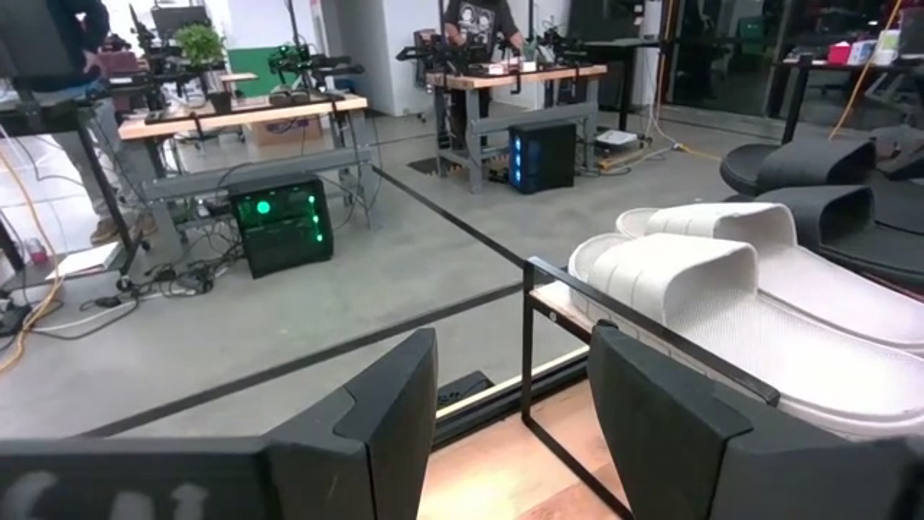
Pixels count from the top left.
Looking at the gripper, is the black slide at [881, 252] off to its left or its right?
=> Right
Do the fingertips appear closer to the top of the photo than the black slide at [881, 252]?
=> No
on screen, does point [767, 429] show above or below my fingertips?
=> Below
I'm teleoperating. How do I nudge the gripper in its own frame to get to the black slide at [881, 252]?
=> Right by 12.5 inches; down by 2.4 inches; forward by 9.9 inches
